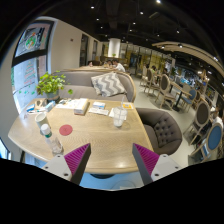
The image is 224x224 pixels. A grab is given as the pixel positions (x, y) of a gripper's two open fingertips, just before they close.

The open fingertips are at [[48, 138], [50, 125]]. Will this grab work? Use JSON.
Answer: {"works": true}

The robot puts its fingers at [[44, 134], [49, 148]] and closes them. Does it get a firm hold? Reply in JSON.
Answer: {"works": false, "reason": "finger_hits_object"}

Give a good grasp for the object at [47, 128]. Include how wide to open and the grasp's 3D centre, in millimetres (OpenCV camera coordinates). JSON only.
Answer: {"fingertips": [[40, 132], [55, 130]], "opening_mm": 82, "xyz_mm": [-274, 84, 285]}

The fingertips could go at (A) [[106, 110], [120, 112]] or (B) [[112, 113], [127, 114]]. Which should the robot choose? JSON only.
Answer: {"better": "B", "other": "finger_hits_object"}

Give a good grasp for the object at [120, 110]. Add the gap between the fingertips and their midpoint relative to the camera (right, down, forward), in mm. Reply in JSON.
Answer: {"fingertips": [[112, 112], [127, 115]], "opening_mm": 90, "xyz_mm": [47, 15, 533]}

